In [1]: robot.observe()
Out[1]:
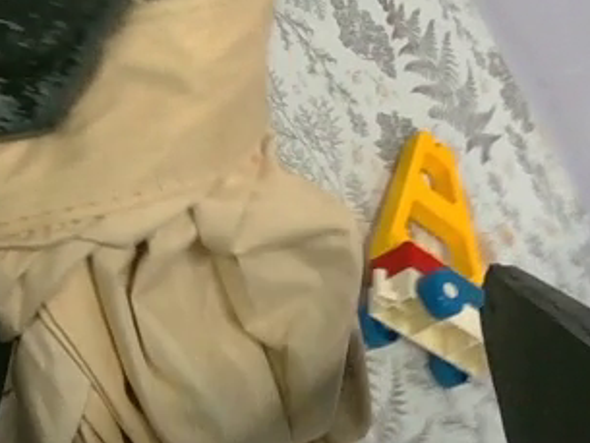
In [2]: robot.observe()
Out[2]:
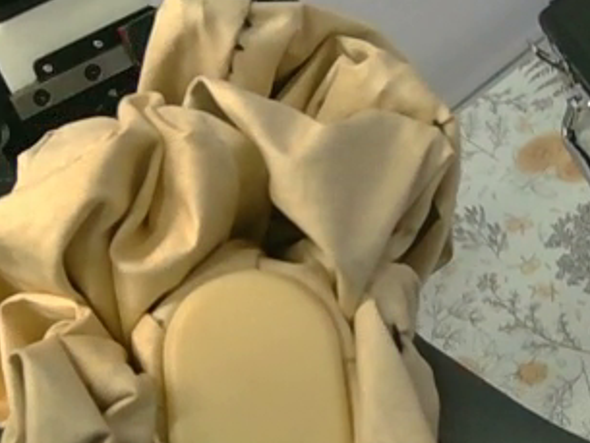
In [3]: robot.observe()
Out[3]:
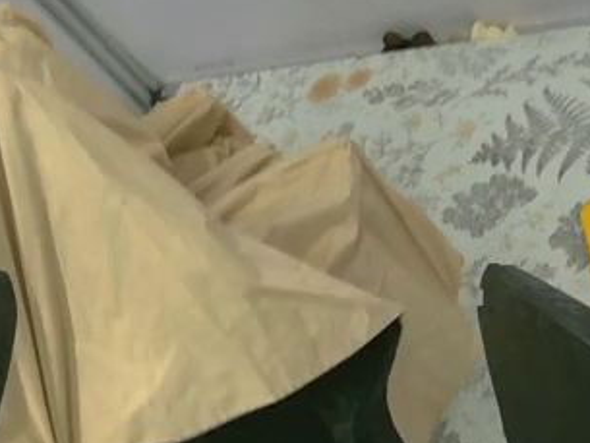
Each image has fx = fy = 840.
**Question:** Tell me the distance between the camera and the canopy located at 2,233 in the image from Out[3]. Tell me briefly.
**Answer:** About 24.3 cm from the camera.

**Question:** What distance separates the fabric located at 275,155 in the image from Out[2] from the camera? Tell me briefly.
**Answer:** Somewhere near 8.9 cm.

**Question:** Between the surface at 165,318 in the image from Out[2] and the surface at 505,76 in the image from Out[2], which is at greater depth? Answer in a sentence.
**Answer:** My answer is the surface at 505,76 in the image from Out[2].

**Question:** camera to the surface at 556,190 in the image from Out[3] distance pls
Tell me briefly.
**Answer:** Its depth is about 63.0 cm.

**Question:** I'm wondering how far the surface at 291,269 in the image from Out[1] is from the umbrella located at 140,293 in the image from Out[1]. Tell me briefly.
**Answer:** They're about 2.5 cm apart.

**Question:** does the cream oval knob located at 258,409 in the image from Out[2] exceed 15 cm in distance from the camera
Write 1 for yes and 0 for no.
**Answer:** 0

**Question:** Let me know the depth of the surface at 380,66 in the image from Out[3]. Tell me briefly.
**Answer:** Roughly 83.2 cm from the viewpoint.

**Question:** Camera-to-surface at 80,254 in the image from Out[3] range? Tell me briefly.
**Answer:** Around 25.1 cm.

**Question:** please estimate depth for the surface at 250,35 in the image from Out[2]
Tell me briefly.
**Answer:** The depth is 10.5 cm.

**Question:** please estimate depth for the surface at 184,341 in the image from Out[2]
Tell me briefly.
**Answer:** I'd estimate 8.3 cm.

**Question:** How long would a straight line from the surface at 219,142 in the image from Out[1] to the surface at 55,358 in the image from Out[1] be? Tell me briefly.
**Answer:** I'd say 4.2 cm.

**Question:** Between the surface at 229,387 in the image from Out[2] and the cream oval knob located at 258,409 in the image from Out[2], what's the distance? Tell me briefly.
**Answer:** About 0.3 cm.

